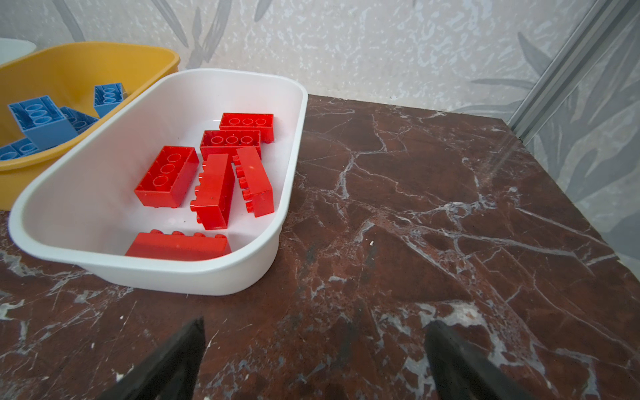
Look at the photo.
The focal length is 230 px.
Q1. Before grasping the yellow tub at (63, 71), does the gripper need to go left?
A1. Yes

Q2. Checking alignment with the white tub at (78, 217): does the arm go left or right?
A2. My answer: left.

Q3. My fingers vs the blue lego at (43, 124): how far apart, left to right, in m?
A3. Close to 0.244 m left.

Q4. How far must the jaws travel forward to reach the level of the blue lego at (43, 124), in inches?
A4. 6.2 in ahead.

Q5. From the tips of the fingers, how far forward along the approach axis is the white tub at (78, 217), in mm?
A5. Approx. 78 mm.

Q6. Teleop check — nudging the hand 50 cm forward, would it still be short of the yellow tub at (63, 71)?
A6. No

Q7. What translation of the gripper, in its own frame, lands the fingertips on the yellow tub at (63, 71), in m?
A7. It's 0.319 m left, 0.098 m up and 0.276 m forward in the gripper's frame.

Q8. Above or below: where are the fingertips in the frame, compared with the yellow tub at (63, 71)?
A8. In the frame, the fingertips are below the yellow tub at (63, 71).

